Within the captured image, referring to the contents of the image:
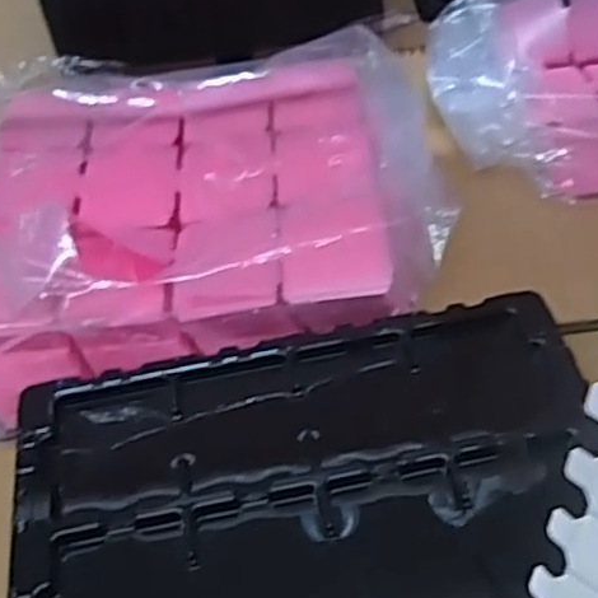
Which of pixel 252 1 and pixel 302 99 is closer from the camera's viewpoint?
pixel 302 99

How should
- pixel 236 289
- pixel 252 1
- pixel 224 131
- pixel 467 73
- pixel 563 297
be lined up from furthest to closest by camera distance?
pixel 252 1 → pixel 467 73 → pixel 224 131 → pixel 563 297 → pixel 236 289

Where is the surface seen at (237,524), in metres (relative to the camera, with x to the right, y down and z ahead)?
(-0.037, 0.137, 0.485)

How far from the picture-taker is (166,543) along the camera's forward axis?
0.479 meters

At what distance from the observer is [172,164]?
710 mm

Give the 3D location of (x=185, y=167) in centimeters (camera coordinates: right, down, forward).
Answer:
(-9.9, -11.3, 70.6)

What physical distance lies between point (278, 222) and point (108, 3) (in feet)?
1.462

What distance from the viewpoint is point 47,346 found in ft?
1.965

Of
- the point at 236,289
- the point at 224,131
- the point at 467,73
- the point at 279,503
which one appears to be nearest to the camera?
the point at 279,503

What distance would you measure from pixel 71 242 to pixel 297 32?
0.500m

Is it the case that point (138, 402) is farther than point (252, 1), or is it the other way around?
point (252, 1)

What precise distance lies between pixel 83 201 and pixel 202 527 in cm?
31.8

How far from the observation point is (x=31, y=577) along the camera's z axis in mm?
464

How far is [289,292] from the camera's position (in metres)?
0.589

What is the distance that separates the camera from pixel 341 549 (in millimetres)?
473

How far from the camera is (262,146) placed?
0.706 m

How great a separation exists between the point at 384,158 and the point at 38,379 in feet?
1.062

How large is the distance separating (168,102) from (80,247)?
248 mm

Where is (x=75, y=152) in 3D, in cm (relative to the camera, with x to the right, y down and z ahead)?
(-19.9, -13.0, 73.0)

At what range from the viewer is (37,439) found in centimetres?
52.9

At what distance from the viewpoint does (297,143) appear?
70.1 centimetres

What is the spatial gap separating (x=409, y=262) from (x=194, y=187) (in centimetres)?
19.7

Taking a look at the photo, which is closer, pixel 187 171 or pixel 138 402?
pixel 138 402
